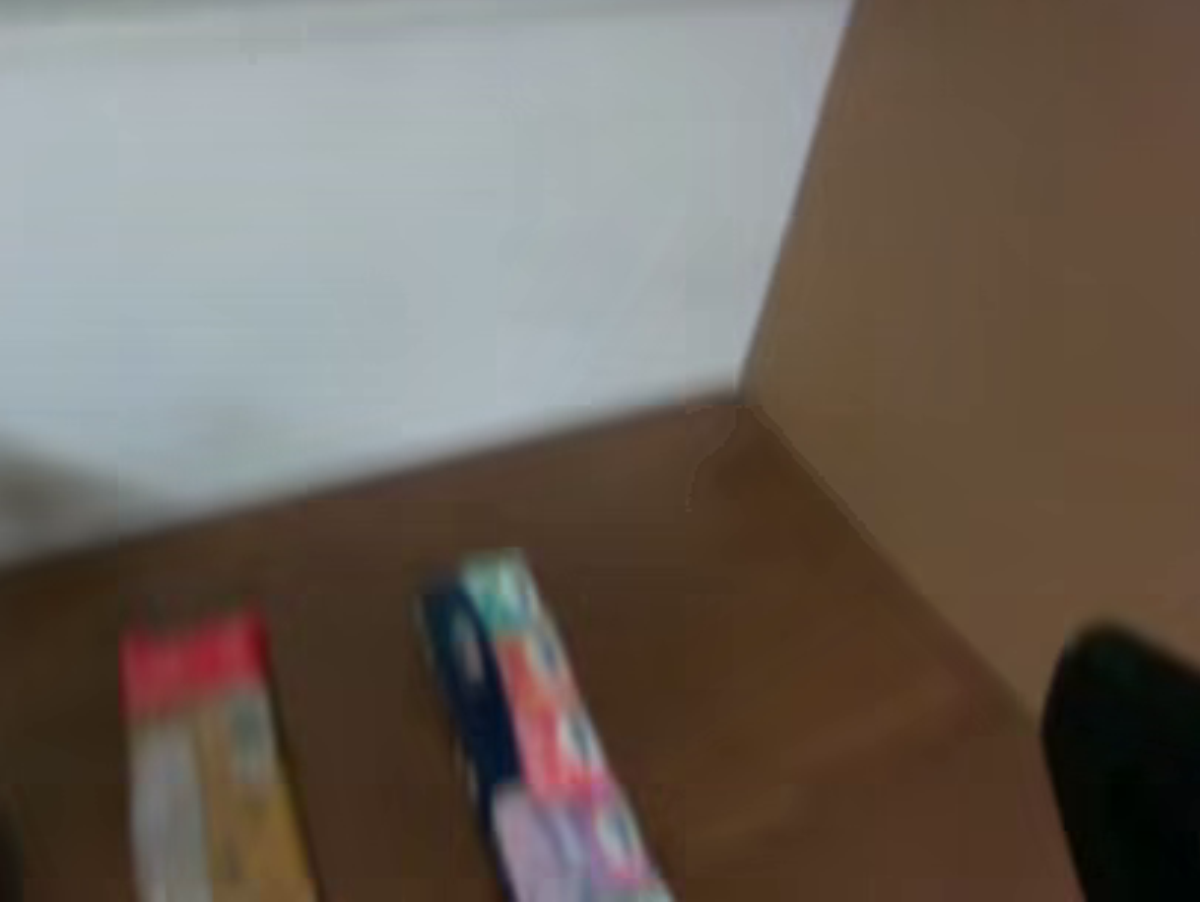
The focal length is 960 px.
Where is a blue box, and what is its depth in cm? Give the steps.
Location: (527, 726)
Endpoints: (472, 771), (592, 720)
Apparent size = sqrt((592 - 472)^2 + (771 - 720)^2) = 130 px
True size ≈ 7.3 cm
Distance = focal length * true size / apparent size = 960 * 7.3 / 130 = 53.9 cm
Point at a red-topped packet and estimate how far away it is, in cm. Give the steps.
Location: (208, 758)
Endpoints: (129, 784), (280, 754)
Apparent size = sqrt((280 - 129)^2 + (784 - 754)^2) = 154 px
True size ≈ 8.2 cm
Distance = focal length * true size / apparent size = 960 * 8.2 / 154 = 51.1 cm
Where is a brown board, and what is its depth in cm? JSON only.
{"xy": [1145, 252], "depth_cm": 50.2}
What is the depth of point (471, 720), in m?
0.54
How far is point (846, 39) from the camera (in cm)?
66.5
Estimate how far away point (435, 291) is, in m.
0.68
